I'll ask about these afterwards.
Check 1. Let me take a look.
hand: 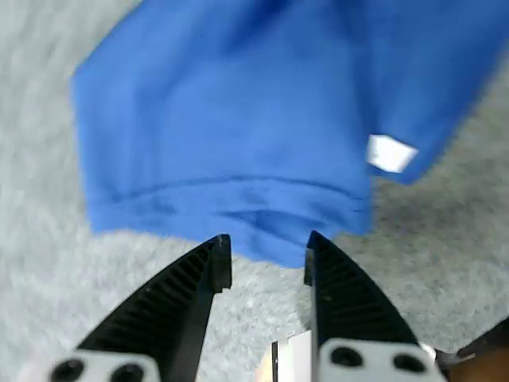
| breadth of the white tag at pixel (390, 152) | 1.7 centimeters |
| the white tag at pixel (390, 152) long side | 2.5 centimeters |
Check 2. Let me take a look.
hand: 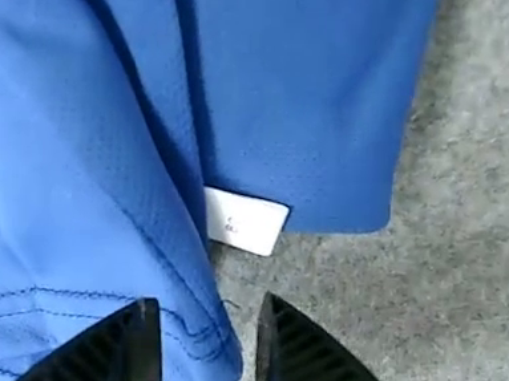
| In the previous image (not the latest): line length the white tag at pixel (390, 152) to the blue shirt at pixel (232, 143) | 8.6 centimeters |
